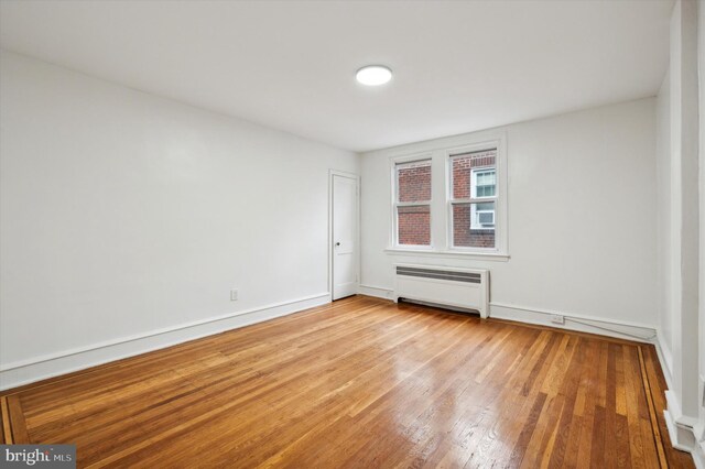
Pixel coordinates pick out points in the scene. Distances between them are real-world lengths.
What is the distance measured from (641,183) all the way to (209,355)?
487 centimetres

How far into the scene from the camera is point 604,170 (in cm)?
359

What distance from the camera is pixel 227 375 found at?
2.70 m

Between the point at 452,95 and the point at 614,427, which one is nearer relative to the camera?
the point at 614,427

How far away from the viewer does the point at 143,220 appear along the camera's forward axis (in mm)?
3189

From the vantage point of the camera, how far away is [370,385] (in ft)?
8.23

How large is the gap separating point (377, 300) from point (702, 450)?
13.6ft

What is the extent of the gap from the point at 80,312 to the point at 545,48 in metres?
4.46

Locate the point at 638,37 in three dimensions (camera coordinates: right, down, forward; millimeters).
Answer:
(2087, -1436, 2301)

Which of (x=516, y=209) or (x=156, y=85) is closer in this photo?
(x=156, y=85)

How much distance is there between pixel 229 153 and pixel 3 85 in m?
1.89

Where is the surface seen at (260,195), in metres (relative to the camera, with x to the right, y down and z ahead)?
(-1.24, -0.53, 4.25)

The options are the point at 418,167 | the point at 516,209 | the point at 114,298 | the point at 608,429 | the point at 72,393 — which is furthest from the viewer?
the point at 418,167

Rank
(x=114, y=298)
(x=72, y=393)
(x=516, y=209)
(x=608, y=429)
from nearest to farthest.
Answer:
(x=608, y=429)
(x=72, y=393)
(x=114, y=298)
(x=516, y=209)

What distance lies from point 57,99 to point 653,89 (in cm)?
555

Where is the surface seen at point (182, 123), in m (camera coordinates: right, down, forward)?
(-1.88, -1.22, 3.49)

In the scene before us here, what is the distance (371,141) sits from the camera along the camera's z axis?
5.07 metres

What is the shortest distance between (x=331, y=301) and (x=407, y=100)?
334 cm

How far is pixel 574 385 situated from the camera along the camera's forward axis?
8.19 ft

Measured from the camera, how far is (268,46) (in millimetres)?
2400

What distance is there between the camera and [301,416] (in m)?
2.10

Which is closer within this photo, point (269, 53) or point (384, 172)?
point (269, 53)

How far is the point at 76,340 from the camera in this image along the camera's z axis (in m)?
2.78
